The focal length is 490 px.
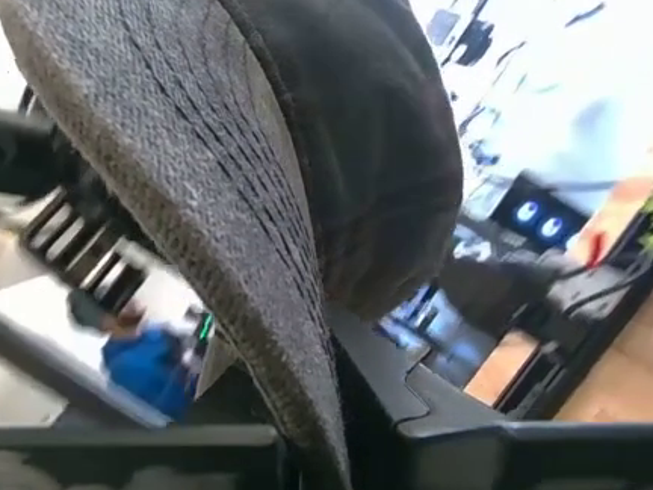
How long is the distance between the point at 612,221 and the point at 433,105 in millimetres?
592

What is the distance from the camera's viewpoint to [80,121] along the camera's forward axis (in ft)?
0.200

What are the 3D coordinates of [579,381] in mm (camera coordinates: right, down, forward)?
(268, 146, 554)

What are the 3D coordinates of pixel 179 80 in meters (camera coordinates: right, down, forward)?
(-0.024, -0.027, 0.078)

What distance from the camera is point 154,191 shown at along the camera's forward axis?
0.204ft

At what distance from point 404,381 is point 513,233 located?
229.3 centimetres

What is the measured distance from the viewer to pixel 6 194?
0.842 feet

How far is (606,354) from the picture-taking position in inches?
21.49

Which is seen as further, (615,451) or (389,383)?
(389,383)

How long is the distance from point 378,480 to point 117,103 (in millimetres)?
63

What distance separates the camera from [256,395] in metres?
0.064

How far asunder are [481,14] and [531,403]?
4.137m

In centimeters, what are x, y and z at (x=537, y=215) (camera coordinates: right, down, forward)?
(89.3, -12.6, 220.7)

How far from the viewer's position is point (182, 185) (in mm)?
66

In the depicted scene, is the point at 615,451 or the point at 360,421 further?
the point at 360,421

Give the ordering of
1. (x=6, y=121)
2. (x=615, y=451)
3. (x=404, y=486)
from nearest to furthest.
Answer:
(x=615, y=451) → (x=404, y=486) → (x=6, y=121)

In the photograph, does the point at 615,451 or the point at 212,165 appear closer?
the point at 615,451

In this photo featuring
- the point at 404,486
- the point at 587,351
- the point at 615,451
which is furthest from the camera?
the point at 587,351

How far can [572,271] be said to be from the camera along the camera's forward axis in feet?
2.041

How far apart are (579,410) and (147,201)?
1.892ft

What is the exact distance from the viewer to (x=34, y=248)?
0.197 meters

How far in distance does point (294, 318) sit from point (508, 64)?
14.662 feet

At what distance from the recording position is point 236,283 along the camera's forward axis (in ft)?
0.211
